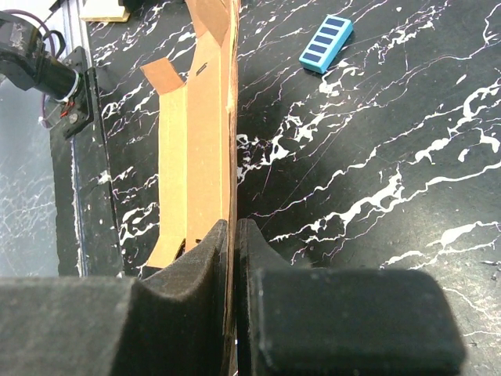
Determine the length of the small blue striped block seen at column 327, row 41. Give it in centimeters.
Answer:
roughly 6.0 centimetres
